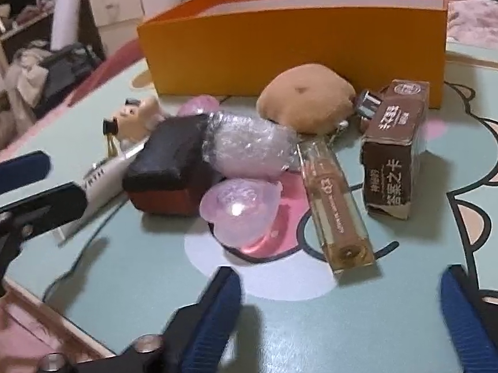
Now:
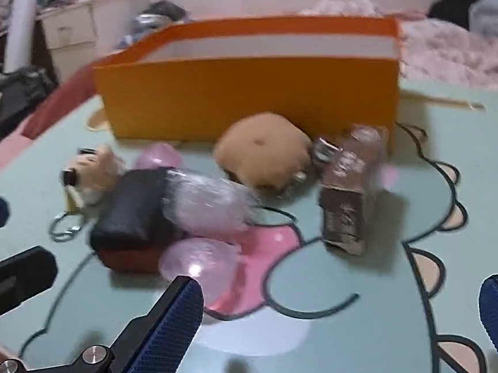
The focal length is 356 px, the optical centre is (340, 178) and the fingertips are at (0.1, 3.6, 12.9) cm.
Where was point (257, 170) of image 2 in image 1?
[299, 116]
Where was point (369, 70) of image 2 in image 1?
[416, 22]
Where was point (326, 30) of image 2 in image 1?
out of view
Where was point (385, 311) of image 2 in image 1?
[425, 264]
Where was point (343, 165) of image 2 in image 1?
[388, 118]
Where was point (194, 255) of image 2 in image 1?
[231, 194]
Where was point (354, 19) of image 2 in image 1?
out of view
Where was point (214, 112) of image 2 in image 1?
[258, 67]
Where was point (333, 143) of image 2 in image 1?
[378, 98]
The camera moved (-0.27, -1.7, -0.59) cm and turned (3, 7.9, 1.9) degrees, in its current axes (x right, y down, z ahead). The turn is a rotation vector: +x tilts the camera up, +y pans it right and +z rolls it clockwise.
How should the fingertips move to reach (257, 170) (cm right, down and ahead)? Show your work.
Match in image 1: (299, 116)
Lens distortion: small
Without the rotation = (299, 116) rotated by (-3, -7.9, -1.9) degrees = (247, 136)
Shift in y = 136 - 170 = -34 px
Pixels from centre = 136 - 178 = -42 px
Depth = (focal length * move down - pixels from centre * move ahead) / shift = (356 * (-1.7) - (-42) * (-0.59)) / (-34) = (-605.2 - 24.78) / (-34) = -629.98 / (-34) = 18.5 cm
Right of the camera = (x - centre x) * depth / focal length = (257 - 340) * 18.5 / 356 = -4.3 cm
Down from the camera = (y - centre y) * depth / focal length = (170 - 178) * 18.5 / 356 = -0.4 cm
Offset = (right, down, depth) - fingertips = (-4.3, -0.4, 18.5) - (0.1, 3.6, 12.9) = (-4.4, -4.0, 5.6) cm
Between the fingers? no
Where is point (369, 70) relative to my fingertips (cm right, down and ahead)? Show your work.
Match in image 1: (416, 22)
Lens distortion: too large to triangulate
Depth ~ 20.0 cm
Right of the camera ~ 1.7 cm
Down from the camera ~ -6.3 cm
Offset = (right, down, depth) - fingertips = (1.7, -6.3, 20.0) - (0.1, 3.6, 12.9) = (1.6, -9.9, 7.1) cm
Between the fingers? no
